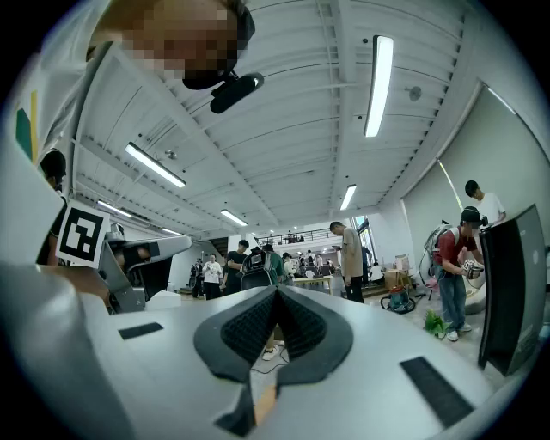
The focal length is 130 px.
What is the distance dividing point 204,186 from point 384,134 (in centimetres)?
364.5

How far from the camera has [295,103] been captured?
1255mm

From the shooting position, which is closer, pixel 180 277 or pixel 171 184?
pixel 171 184

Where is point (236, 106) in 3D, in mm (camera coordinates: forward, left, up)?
(1231, 483, 1388)

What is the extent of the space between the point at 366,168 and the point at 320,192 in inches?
47.44

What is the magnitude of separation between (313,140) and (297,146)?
10.21 inches

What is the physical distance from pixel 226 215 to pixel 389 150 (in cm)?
402.4

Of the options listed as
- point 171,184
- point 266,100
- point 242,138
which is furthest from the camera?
point 171,184

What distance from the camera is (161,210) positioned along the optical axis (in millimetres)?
3302

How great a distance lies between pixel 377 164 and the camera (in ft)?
7.261

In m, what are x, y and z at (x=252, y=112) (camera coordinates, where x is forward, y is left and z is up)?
(1.329, 0.306, 1.358)

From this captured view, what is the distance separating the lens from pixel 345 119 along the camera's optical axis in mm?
1292

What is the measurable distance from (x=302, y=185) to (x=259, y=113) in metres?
1.794

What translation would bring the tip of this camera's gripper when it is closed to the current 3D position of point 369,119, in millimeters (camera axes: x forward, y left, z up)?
(965, -1079, 1213)

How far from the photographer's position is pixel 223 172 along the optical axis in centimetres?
214.9

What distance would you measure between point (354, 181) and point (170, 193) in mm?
4487

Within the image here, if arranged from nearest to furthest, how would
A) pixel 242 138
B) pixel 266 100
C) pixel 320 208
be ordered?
1. pixel 266 100
2. pixel 242 138
3. pixel 320 208

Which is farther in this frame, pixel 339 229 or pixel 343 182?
pixel 343 182

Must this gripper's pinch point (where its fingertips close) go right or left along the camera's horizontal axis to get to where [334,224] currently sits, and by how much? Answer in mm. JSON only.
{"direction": "right", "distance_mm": 945}

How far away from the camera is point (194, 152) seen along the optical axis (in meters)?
1.769

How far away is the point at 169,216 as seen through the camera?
12.358 feet

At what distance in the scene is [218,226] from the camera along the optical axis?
4.716m

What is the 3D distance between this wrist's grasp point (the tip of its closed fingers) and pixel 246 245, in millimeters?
2547

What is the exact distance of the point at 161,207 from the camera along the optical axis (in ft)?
10.370

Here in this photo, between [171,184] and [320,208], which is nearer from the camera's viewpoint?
[171,184]

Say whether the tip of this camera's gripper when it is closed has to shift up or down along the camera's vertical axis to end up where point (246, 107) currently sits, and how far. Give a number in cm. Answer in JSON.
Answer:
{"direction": "up", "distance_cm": 143.2}

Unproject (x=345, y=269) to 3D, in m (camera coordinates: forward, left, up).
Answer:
(1.601, -0.938, -0.670)
